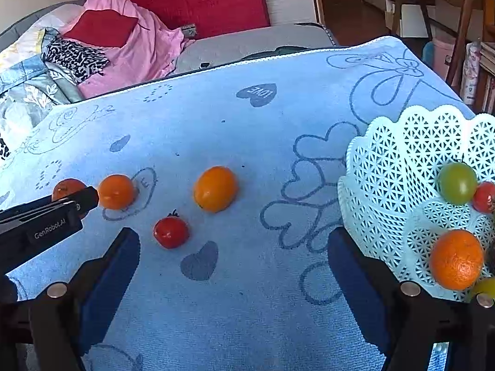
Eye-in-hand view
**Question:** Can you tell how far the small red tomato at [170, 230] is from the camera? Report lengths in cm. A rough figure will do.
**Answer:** 23 centimeters.

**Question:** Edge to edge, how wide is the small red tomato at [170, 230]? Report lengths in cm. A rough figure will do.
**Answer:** 3 centimeters.

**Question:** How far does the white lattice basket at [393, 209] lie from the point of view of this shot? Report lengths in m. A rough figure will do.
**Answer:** 0.19 meters.

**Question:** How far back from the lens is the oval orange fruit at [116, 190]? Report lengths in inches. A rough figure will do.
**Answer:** 11 inches.

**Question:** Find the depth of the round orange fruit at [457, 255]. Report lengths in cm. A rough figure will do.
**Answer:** 12 centimeters.

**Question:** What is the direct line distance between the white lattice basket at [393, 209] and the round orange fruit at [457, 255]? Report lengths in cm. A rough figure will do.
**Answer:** 7 centimeters.

